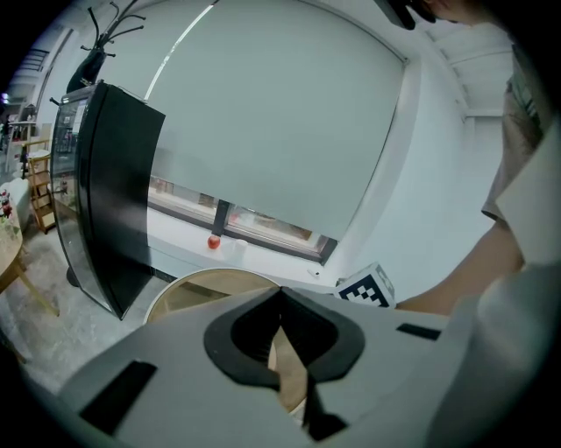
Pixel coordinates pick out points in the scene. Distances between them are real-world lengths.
How far from pixel x=281, y=213 is pixel x=371, y=248? Reply in plain English.
Straight-line distance, pixel x=371, y=248 to pixel x=281, y=213: 0.675 m.

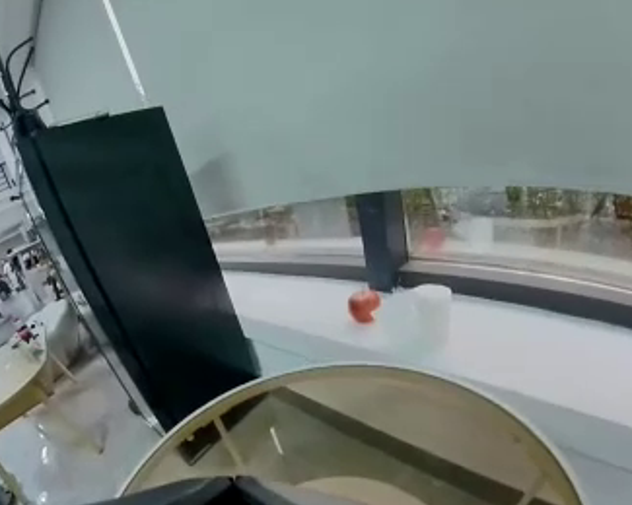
How far from pixel x=113, y=133 is the red apple near x=364, y=305? Reply in plain English.
Straight-line distance, the red apple near x=364, y=305 to pixel x=113, y=133: 0.775 m.

